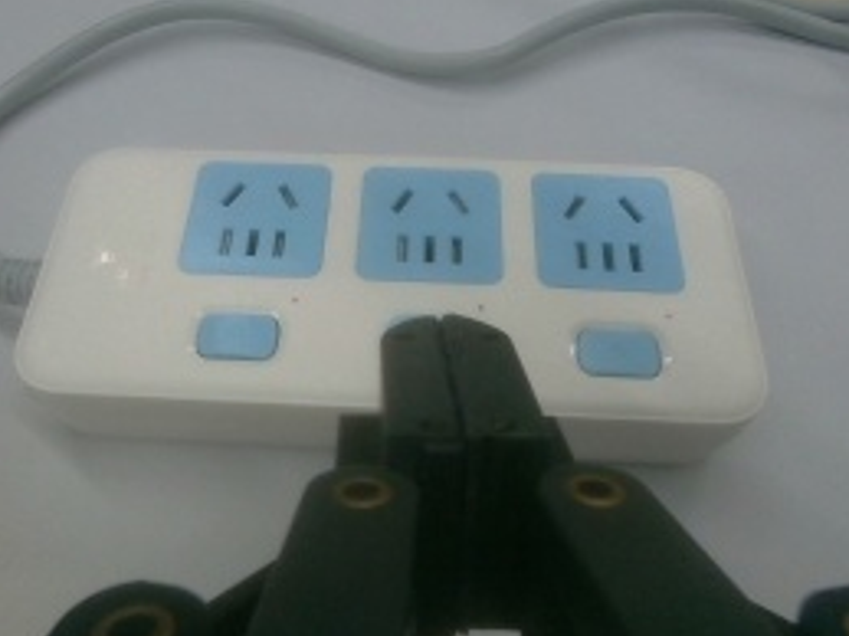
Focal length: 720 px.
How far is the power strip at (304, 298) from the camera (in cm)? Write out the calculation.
True size ≈ 16.4 cm
Edges: (36, 287), (750, 318)
Apparent size = √((750 − 36)² + (318 − 287)²) = 715 px
Depth = focal length × true size ÷ apparent size = 720 × 16.4 ÷ 715 = 16.5 cm
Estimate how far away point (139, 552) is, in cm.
16.5
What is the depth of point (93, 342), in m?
0.16
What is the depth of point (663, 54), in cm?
24.5
